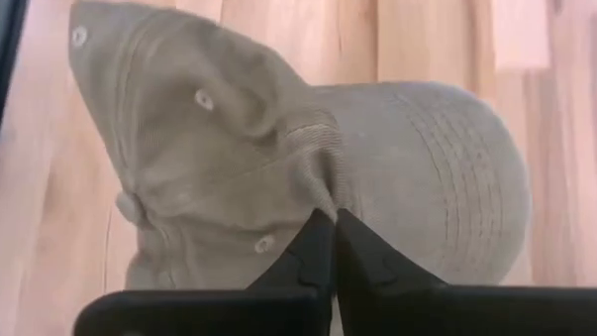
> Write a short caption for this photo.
Cap on a wooden surface
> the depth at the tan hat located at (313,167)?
Approximately 0.114 metres
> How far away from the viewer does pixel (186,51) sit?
Approximately 0.134 metres
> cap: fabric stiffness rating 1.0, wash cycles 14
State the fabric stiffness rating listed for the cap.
1.0
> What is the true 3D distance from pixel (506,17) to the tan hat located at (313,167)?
Approximately 0.255 metres
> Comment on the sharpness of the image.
Slightly blurry and soft
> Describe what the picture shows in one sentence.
A grey-brown baseball cap lies on a light wooden surface, with dark gripper fingers at the bottom edge of the view.
